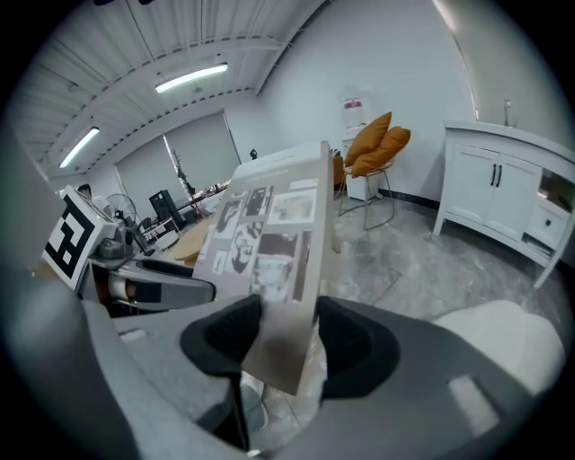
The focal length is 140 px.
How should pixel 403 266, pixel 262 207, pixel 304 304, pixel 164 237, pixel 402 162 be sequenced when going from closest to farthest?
1. pixel 304 304
2. pixel 262 207
3. pixel 403 266
4. pixel 402 162
5. pixel 164 237

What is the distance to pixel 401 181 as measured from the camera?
1191mm

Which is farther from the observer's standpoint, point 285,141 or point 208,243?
point 285,141

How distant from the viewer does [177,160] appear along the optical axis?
7.316 ft

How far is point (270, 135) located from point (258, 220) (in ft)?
14.224

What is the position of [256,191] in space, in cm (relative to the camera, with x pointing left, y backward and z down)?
(3.7, -14.2, -4.4)

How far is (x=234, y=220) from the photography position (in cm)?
13.8

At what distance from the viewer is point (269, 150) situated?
3572 mm

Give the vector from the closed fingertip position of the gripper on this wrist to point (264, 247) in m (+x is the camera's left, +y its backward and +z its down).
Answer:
(0.015, -0.008, -0.040)

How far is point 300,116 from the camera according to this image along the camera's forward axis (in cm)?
202.8

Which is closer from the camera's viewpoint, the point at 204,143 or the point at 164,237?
the point at 164,237

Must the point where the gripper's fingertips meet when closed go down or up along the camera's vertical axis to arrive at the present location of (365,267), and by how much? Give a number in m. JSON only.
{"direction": "down", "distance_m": 0.156}

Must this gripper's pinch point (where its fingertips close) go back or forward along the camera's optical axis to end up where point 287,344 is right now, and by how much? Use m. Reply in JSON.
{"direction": "back", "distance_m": 0.023}

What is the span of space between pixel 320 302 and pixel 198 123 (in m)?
4.615

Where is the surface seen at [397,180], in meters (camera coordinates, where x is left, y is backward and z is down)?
(-1.189, -1.225, -0.583)

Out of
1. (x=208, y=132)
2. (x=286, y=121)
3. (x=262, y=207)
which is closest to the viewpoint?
(x=262, y=207)

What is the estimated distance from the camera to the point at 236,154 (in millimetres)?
3411

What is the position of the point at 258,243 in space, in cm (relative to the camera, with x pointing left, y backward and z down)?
(2.9, -11.8, 0.9)

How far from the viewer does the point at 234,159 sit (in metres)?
3.461

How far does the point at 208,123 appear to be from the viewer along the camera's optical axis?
2739mm

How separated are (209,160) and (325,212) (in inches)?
169.52

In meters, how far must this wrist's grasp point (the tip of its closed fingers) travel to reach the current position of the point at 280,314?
0.016

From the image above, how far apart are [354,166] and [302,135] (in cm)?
195.1

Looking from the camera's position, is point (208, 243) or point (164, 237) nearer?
point (208, 243)

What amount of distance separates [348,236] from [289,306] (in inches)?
41.33

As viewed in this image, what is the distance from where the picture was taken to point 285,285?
99 millimetres

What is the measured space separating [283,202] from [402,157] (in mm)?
1659
